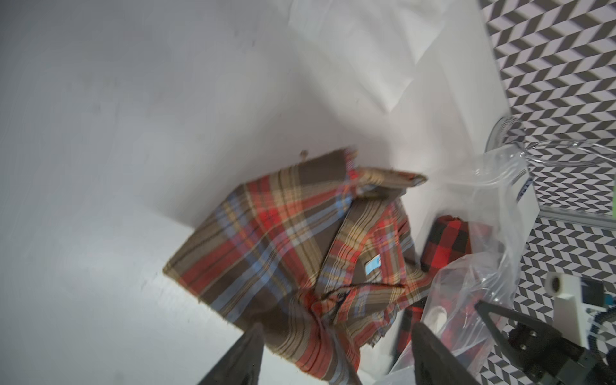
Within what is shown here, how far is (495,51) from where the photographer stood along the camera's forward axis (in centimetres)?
41.2

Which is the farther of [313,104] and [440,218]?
[440,218]

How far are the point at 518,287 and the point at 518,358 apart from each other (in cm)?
65.9

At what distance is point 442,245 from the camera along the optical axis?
38.9 cm

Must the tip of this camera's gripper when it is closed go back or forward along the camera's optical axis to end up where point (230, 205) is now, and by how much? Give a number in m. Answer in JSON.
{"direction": "forward", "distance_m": 0.092}

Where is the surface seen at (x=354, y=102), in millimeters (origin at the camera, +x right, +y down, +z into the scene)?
(51, -109, 269)

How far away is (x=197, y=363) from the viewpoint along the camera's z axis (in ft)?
0.742

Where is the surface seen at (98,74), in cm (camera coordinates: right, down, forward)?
(-15.2, -8.0, 15.1)

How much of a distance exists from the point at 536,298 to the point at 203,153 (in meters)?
1.020

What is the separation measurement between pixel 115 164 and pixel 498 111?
26.05 inches

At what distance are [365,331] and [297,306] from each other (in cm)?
16.5

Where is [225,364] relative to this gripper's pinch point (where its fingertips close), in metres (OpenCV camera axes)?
(-0.028, -0.001, -0.028)

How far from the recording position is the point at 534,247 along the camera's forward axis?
715 millimetres

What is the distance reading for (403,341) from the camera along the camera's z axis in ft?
1.338

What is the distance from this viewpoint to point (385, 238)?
0.289 m

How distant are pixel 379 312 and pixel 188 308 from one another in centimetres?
25.7

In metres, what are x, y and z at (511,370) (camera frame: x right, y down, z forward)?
(0.592, 0.490, 0.641)

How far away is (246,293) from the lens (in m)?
0.190

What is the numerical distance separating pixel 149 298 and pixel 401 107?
37.1 cm

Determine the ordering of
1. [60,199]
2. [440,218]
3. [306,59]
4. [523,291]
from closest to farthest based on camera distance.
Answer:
[60,199] < [306,59] < [440,218] < [523,291]

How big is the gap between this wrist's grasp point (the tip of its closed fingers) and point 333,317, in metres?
0.210

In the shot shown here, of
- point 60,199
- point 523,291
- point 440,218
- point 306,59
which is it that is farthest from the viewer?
point 523,291

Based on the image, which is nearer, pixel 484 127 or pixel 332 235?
pixel 332 235

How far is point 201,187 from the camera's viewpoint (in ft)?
0.652

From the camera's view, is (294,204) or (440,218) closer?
(294,204)

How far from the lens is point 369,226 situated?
26.1 cm

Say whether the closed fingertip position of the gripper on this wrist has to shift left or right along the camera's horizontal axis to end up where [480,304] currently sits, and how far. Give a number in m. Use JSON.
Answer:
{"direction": "right", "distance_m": 0.232}
